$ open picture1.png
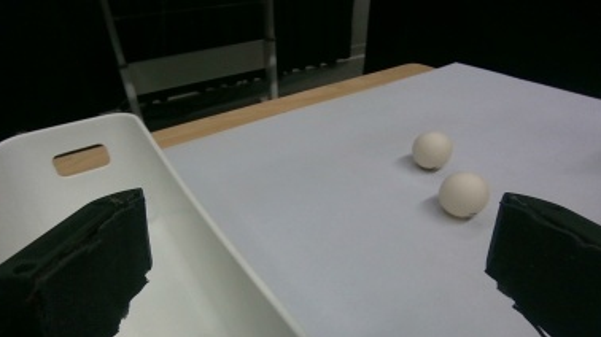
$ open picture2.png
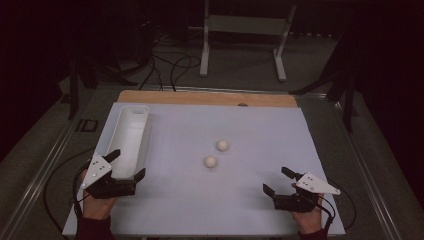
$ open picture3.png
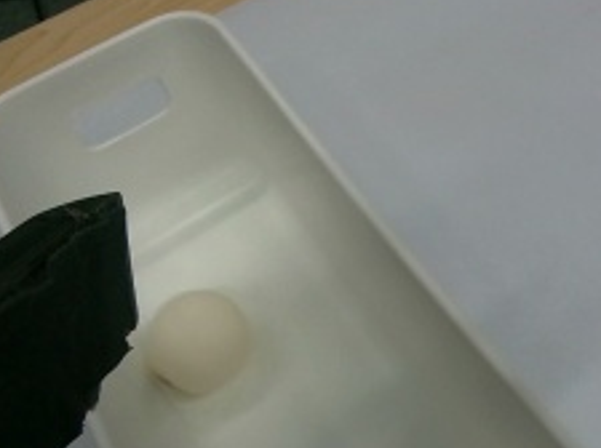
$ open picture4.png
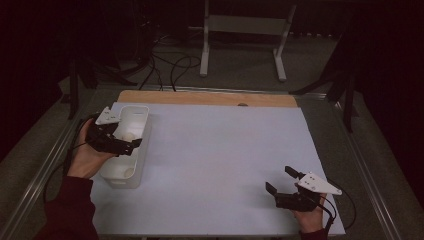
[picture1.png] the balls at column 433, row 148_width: 0.039 metres
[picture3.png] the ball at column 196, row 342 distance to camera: 0.245 metres
